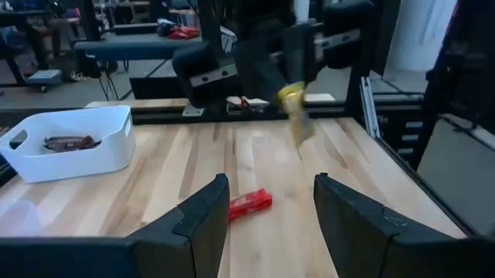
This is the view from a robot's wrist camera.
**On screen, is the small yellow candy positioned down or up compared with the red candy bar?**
up

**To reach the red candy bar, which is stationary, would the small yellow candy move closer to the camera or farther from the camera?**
farther

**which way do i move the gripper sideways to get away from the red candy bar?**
right

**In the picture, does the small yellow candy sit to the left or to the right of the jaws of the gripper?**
right

